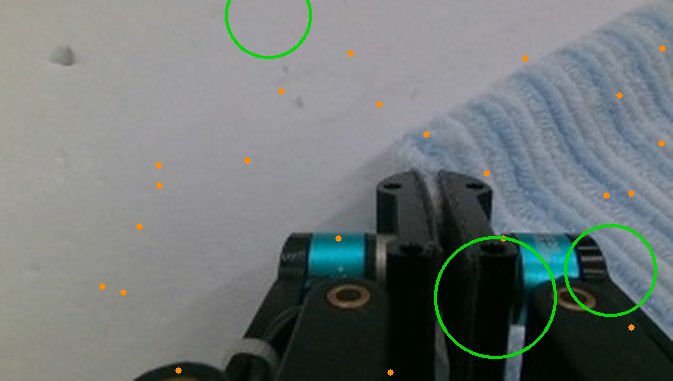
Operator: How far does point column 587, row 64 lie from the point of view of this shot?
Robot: 13.3 cm
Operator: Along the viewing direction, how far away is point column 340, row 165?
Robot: 12.7 cm
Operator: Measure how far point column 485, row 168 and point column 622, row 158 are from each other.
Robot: 4.4 cm
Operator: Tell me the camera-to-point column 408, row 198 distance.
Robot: 9.2 cm
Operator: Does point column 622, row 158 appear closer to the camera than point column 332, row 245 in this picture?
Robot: No
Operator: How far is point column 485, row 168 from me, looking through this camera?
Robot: 11.2 cm
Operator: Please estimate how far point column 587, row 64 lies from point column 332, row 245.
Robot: 9.6 cm
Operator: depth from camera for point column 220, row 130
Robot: 12.8 cm
